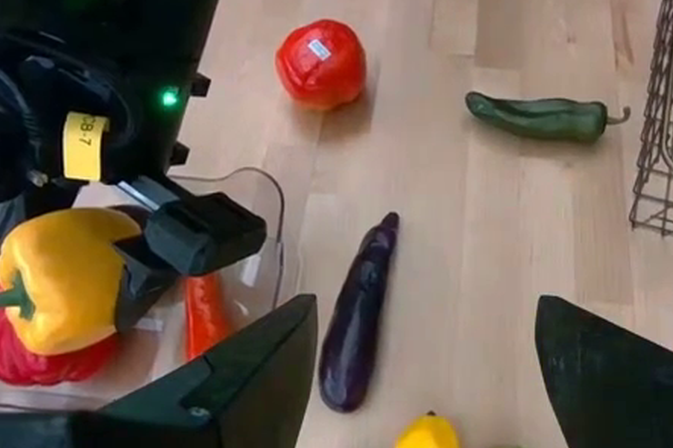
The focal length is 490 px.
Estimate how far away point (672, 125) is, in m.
0.46
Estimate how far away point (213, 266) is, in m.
0.23
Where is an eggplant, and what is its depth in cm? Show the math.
Position in the image: (357, 312)
Edge pixels: (338, 410), (370, 228)
Apparent span = √((370 − 338)² + (410 − 228)²) = 185 px
True span ≈ 14.4 cm
Depth = focal length × true span / apparent span = 490 × 14.4 / 185 = 38.1 cm
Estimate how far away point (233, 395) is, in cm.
6.2
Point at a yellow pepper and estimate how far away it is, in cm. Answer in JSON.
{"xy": [64, 274], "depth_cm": 26.0}
